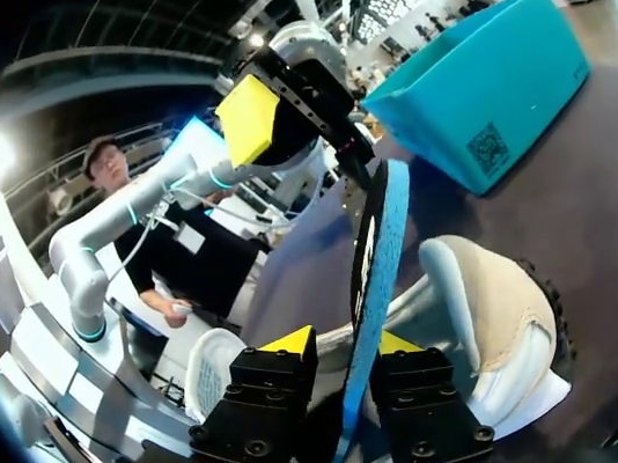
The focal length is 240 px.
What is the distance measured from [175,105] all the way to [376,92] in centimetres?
694.3

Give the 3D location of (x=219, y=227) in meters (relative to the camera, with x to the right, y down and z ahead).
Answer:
(-0.380, -0.019, 0.983)

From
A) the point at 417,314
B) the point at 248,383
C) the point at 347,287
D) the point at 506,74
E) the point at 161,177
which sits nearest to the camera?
the point at 248,383

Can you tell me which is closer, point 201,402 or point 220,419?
point 220,419

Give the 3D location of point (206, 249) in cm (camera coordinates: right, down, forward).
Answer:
(-41.4, 6.9, 91.9)

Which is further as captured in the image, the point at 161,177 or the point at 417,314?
the point at 161,177

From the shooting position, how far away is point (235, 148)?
0.095 m

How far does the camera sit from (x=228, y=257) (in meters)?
0.949

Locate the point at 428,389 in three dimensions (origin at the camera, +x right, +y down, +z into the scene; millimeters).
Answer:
(37, 52, 60)

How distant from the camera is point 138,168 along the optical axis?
5.425m

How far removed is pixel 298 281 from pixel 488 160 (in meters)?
0.444

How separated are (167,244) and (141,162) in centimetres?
658.5

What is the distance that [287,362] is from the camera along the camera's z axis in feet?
0.264

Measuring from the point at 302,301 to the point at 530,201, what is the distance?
0.395 meters

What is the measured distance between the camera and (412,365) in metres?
0.070

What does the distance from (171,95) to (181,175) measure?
253.48 inches

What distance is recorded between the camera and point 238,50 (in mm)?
5295

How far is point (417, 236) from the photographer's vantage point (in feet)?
0.913

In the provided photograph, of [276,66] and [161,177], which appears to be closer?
[276,66]

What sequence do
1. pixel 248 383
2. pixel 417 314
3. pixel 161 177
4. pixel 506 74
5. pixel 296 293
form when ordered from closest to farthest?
pixel 248 383
pixel 417 314
pixel 506 74
pixel 296 293
pixel 161 177

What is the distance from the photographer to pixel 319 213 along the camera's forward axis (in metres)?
0.760

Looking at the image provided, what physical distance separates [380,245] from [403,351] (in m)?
0.049

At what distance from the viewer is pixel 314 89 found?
0.528 ft
